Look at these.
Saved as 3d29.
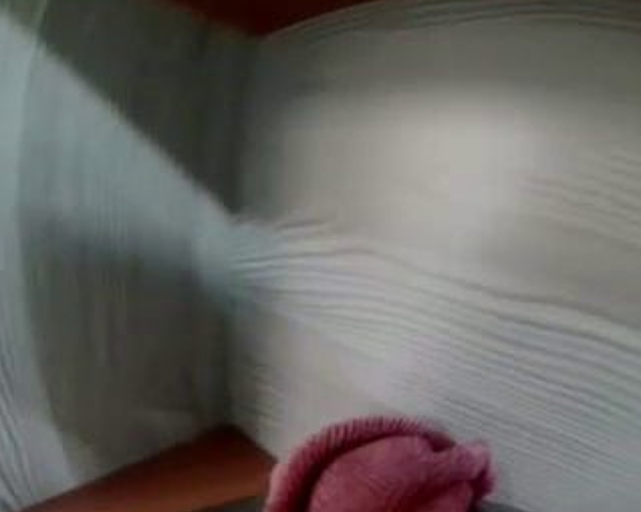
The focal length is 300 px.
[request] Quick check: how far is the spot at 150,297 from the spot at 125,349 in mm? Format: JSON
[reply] {"result_mm": 24}
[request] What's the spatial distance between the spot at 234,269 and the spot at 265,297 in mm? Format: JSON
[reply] {"result_mm": 24}
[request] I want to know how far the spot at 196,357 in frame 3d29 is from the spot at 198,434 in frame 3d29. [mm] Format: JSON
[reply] {"result_mm": 44}
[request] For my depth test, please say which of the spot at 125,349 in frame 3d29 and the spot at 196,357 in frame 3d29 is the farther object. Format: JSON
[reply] {"result": "spot at 196,357 in frame 3d29"}
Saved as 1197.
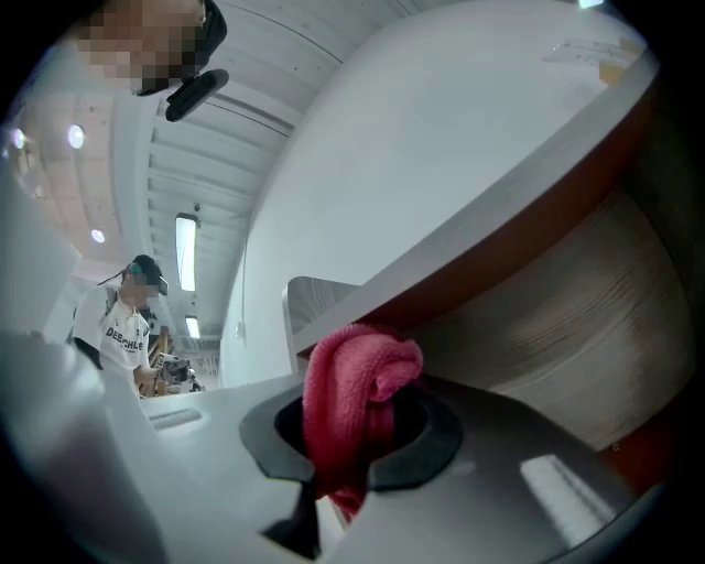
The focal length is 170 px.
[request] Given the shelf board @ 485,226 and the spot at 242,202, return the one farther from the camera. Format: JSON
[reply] {"result": "spot at 242,202"}
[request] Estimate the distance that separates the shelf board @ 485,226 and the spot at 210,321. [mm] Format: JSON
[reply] {"result_mm": 4251}
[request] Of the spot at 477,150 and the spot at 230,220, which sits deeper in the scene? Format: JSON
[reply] {"result": "spot at 230,220"}
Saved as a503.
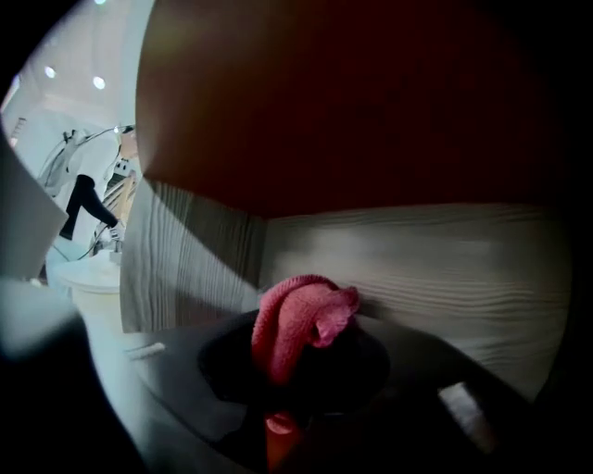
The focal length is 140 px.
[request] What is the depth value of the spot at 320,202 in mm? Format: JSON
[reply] {"result_mm": 101}
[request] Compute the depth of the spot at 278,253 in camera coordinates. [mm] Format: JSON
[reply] {"result_mm": 144}
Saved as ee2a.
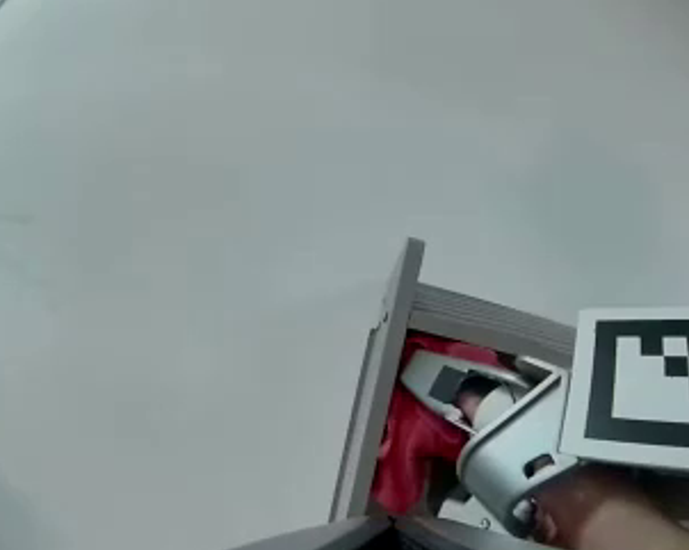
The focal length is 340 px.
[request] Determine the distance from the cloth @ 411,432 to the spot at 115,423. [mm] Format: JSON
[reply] {"result_mm": 336}
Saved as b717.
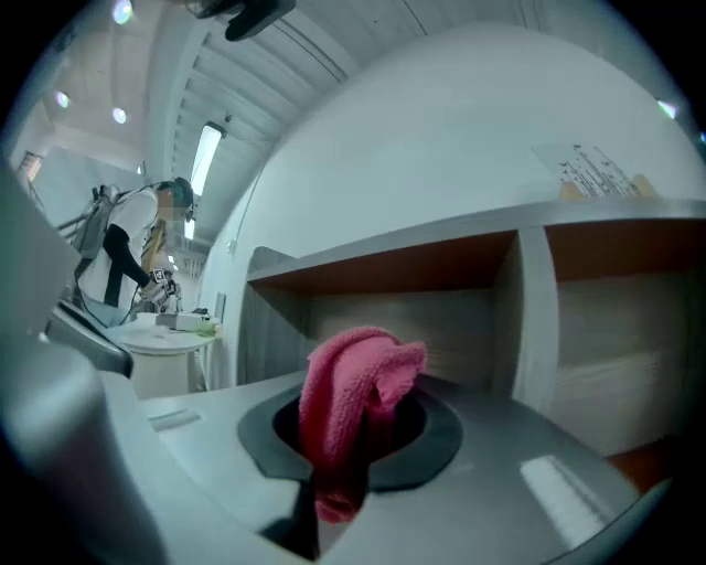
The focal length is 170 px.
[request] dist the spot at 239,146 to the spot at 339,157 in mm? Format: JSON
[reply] {"result_mm": 1916}
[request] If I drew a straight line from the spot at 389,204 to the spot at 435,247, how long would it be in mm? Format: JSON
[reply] {"result_mm": 222}
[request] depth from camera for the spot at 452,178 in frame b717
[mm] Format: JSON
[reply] {"result_mm": 204}
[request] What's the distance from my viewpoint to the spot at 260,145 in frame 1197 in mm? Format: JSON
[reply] {"result_mm": 1093}
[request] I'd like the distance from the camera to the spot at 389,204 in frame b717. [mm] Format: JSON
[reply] {"result_mm": 268}
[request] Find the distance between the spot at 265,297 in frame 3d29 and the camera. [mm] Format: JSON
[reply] {"result_mm": 128}
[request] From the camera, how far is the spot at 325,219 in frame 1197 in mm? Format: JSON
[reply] {"result_mm": 369}
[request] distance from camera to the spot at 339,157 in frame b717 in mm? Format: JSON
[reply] {"result_mm": 428}
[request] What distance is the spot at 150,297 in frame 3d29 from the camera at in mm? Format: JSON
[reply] {"result_mm": 117}
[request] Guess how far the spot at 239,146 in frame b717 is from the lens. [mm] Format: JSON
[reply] {"result_mm": 1349}
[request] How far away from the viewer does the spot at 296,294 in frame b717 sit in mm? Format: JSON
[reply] {"result_mm": 303}
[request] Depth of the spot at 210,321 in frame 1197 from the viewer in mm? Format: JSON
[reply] {"result_mm": 2851}
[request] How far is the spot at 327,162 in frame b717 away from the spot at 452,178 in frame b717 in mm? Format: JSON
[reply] {"result_mm": 413}
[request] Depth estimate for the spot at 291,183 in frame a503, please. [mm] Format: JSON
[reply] {"result_mm": 81}
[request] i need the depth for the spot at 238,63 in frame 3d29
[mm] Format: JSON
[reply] {"result_mm": 130}
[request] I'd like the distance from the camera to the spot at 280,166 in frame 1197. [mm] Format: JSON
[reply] {"result_mm": 951}
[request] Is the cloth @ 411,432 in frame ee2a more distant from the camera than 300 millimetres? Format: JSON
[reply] {"result": false}
